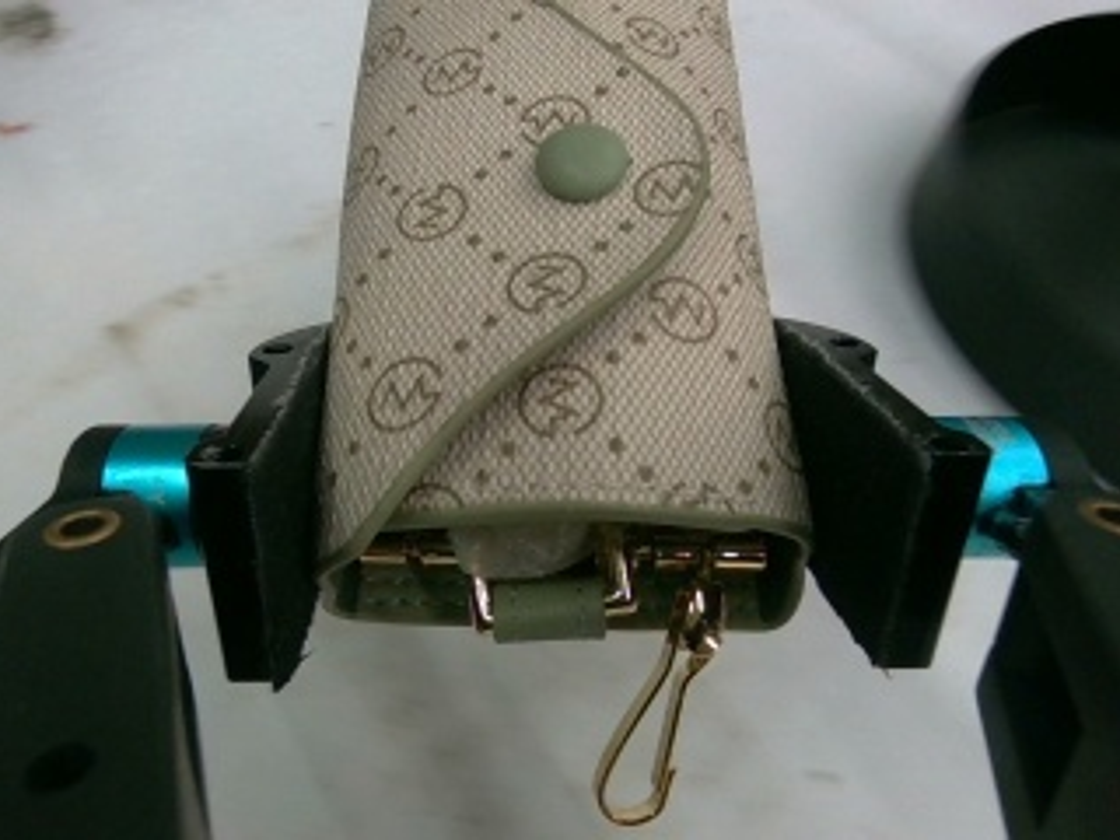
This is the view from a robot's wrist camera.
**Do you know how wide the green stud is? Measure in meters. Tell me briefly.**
Around 0.011 m across.

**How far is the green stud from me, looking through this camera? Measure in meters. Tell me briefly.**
0.092 m, roughly.

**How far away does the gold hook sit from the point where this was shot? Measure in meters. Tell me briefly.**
Maybe 0.089 m.

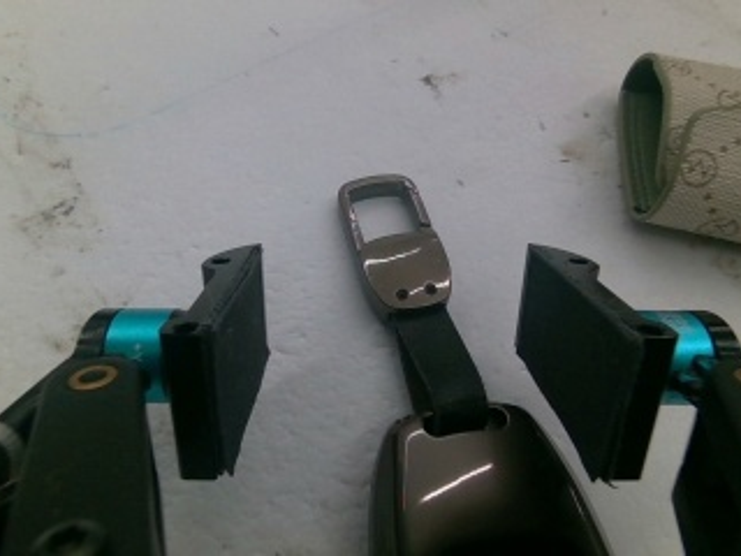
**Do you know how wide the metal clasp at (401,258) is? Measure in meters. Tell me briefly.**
Around 0.020 m across.

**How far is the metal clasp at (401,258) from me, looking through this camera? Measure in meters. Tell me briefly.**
0.123 m, roughly.

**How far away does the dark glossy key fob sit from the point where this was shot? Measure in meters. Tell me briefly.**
Maybe 0.079 m.

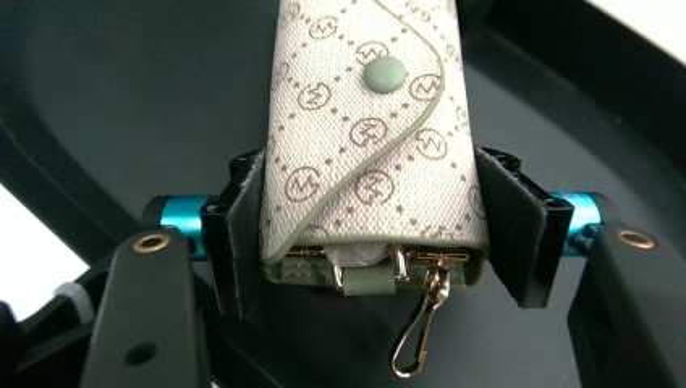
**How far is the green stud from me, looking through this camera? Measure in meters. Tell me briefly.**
0.092 m, roughly.

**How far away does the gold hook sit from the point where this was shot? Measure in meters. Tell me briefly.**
Maybe 0.085 m.

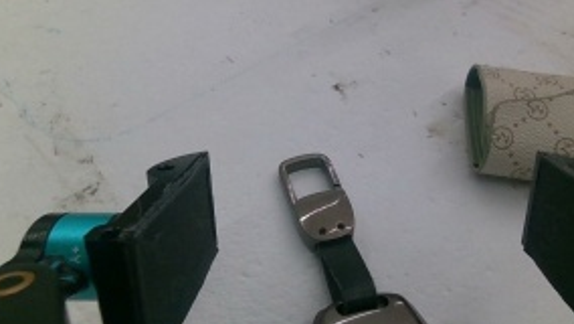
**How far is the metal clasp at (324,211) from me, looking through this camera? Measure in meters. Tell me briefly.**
0.162 m, roughly.

